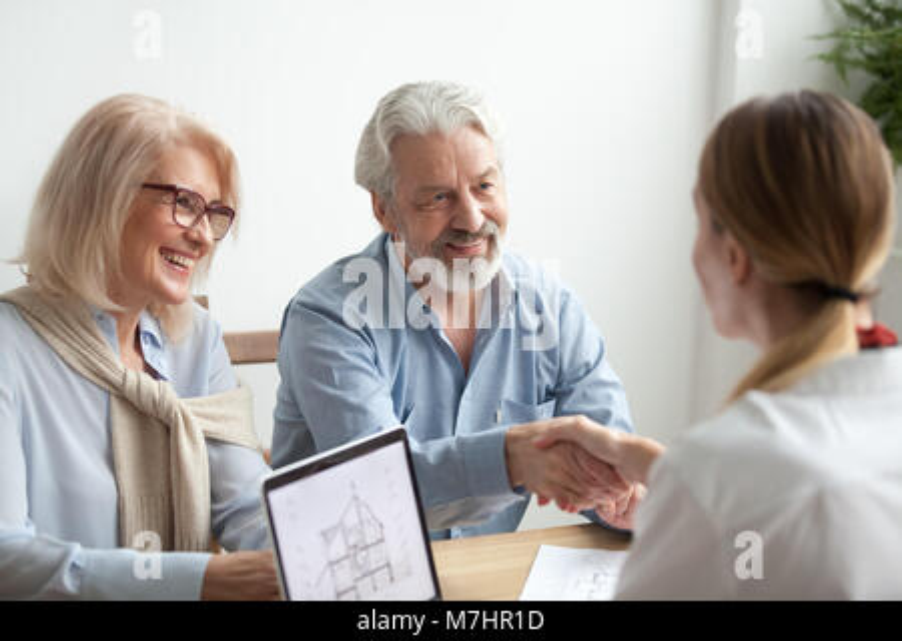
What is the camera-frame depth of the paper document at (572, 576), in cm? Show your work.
Edges: (529, 572), (618, 578)
Physical size parallel to the image plane ≈ 13.1 cm
Size in the image = √((618 − 529)² + (578 − 572)²) = 89 px
Focal length ≈ 940 px
Distance = focal length × physical size / size in the image = 940 × 13.1 / 89 = 138.4 cm
